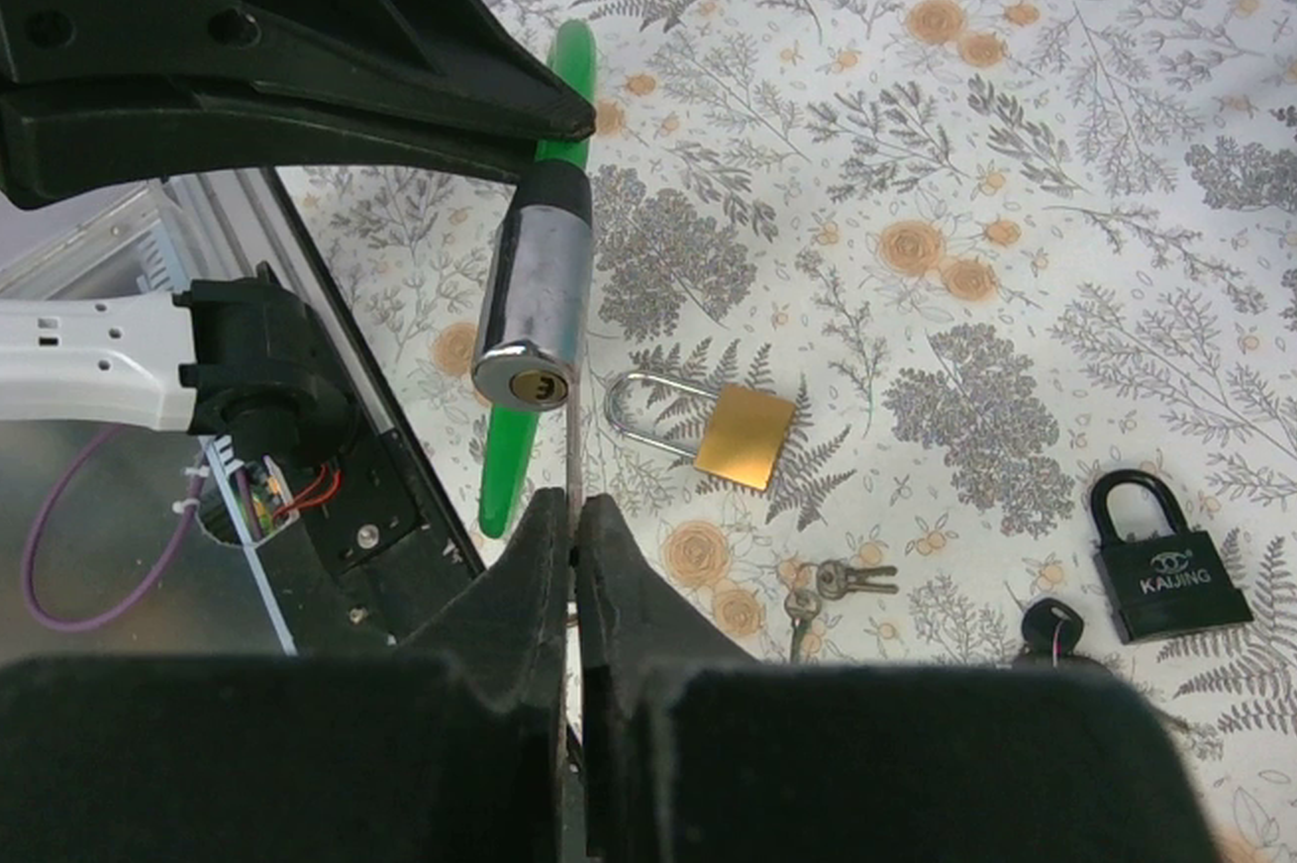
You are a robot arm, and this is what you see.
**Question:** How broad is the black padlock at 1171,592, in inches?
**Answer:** 2 inches.

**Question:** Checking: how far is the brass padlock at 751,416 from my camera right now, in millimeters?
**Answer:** 512 millimeters.

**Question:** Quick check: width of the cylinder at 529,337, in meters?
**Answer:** 0.02 meters.

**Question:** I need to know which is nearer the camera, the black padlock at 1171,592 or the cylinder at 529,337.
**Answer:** The cylinder.

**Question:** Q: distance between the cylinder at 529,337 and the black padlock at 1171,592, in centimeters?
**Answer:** 41 centimeters.

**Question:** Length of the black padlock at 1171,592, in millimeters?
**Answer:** 85 millimeters.

